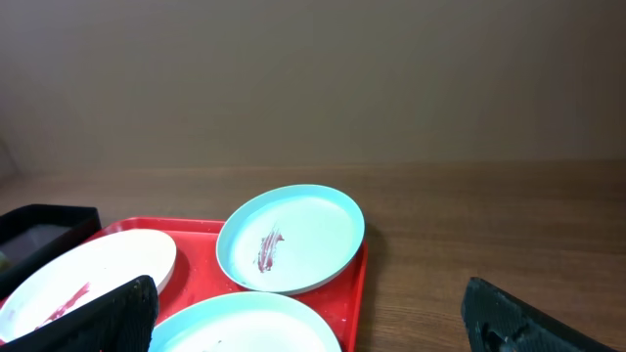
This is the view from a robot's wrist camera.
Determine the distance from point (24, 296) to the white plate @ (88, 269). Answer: Approximately 0.063m
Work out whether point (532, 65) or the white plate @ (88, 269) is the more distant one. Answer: Point (532, 65)
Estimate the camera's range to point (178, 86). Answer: Approximately 0.615m
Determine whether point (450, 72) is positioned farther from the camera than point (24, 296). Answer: Yes
